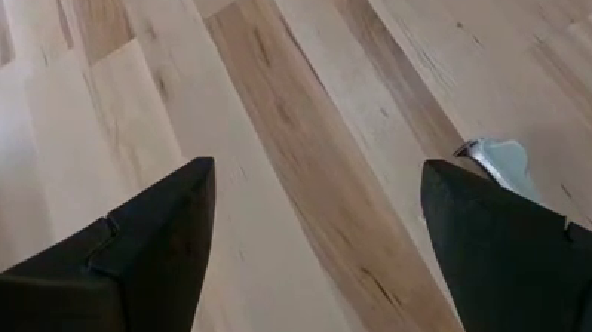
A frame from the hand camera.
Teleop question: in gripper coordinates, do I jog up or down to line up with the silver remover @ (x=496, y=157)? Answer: Shift down.
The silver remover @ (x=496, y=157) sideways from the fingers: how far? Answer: Estimate: 78 mm to the right.
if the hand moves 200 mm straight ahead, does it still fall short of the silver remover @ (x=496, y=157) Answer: No
